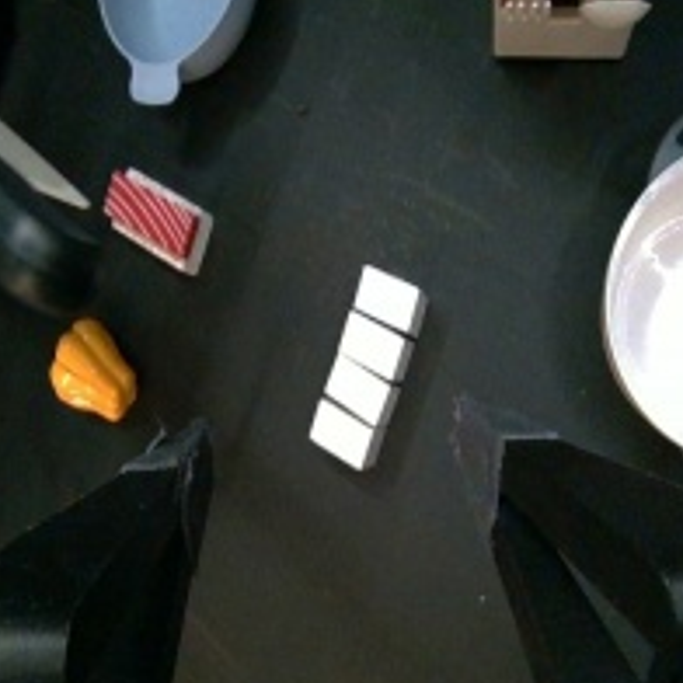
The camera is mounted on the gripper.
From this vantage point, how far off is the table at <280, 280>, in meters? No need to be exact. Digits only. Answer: 0.44
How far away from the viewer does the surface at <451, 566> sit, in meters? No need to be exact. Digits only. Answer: 0.39
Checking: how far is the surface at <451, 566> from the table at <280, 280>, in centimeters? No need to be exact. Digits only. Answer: 21
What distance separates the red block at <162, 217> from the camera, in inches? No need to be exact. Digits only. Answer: 18
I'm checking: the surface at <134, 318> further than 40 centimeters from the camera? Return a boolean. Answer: true
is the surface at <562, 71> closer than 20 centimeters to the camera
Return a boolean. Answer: false
